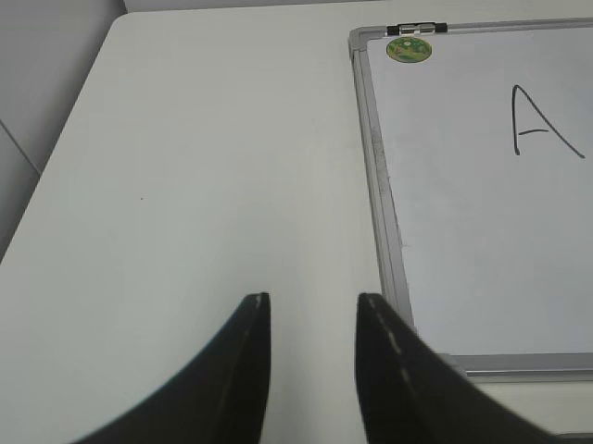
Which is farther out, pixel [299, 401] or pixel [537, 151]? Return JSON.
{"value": "pixel [537, 151]"}
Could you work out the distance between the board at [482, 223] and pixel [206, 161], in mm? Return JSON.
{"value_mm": 269}
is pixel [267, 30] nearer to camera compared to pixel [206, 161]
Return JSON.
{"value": false}
